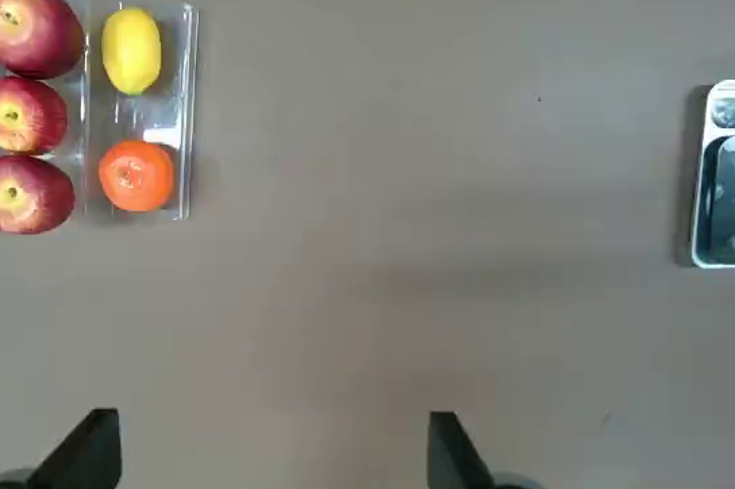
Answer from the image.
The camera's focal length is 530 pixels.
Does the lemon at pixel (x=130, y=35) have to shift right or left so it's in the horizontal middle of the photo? right
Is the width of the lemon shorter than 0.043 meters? No.
